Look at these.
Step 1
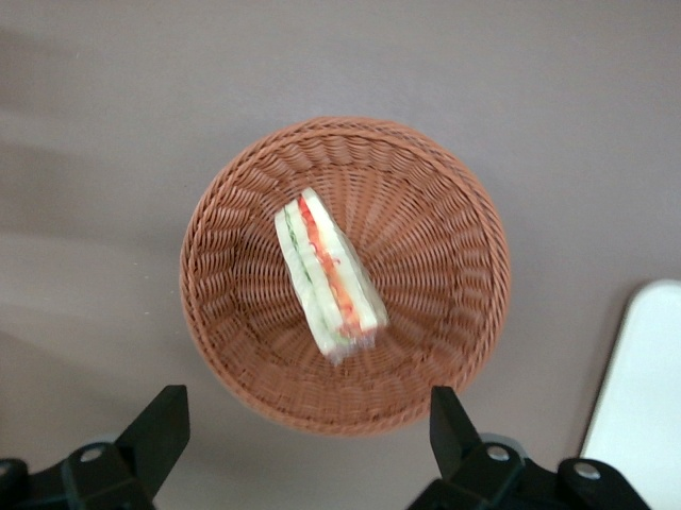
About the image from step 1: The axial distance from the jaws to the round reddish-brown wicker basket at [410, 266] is 241 millimetres.
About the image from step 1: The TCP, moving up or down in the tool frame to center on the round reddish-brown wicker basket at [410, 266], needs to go 7 millimetres up.
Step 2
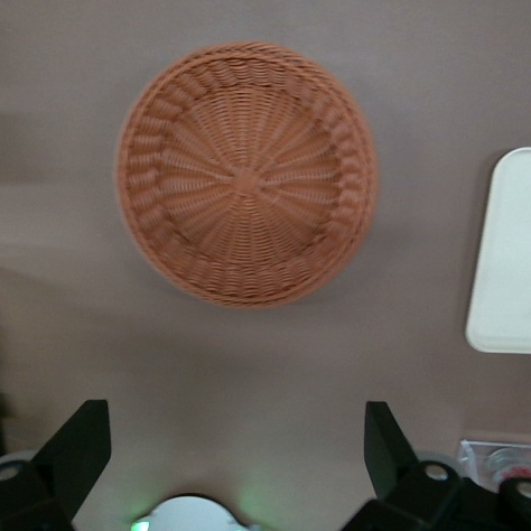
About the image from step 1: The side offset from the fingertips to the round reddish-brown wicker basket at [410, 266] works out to 78 millimetres to the right.
